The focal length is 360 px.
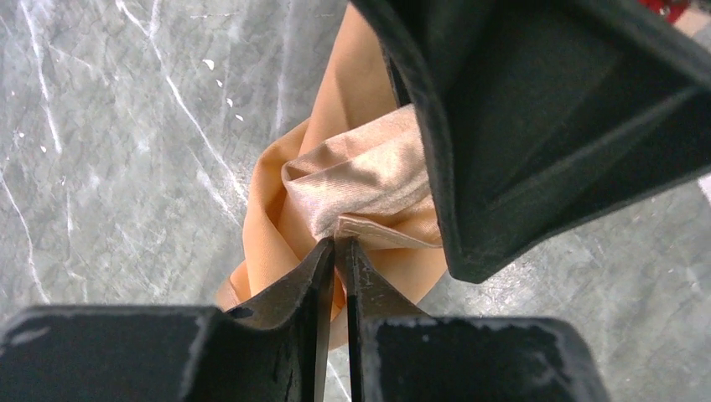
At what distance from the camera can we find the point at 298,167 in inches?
5.38

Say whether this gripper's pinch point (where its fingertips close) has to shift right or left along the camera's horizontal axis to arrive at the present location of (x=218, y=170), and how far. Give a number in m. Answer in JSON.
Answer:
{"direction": "left", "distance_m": 0.062}

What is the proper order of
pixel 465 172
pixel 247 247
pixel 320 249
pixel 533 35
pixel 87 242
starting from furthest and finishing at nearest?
pixel 87 242, pixel 247 247, pixel 320 249, pixel 465 172, pixel 533 35

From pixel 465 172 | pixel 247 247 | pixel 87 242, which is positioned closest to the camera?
pixel 465 172

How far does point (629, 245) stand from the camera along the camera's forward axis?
152 mm

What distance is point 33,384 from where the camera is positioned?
3.0 centimetres

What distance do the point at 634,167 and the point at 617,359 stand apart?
12.4 centimetres

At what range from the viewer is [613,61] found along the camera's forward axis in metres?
0.065

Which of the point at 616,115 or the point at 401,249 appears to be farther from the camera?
the point at 401,249

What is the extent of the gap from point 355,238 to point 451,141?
0.073 m

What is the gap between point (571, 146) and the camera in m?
0.078

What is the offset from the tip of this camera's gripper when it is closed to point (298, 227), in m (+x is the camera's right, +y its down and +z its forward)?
(-0.017, -0.007, 0.000)

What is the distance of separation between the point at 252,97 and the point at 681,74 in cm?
15.7

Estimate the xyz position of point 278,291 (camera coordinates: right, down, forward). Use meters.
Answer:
(-0.019, 0.022, 0.090)

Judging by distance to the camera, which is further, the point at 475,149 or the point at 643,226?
the point at 643,226

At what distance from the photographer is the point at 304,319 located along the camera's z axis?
0.246 ft

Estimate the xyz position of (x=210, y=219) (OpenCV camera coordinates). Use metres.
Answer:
(-0.074, 0.009, 0.185)

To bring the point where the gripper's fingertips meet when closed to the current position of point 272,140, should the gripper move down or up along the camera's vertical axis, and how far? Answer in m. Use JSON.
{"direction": "up", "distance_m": 0.048}

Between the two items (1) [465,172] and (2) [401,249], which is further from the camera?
(2) [401,249]

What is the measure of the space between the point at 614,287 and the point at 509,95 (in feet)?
0.432

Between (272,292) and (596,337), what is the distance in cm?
14.9

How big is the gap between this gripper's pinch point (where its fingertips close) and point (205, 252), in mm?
82

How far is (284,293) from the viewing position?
88mm

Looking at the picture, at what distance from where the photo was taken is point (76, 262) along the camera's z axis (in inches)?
8.03

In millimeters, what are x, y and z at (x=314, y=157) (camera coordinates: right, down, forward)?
(-15, -17, 135)

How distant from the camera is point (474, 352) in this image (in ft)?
0.104

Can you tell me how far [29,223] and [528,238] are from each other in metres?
0.259
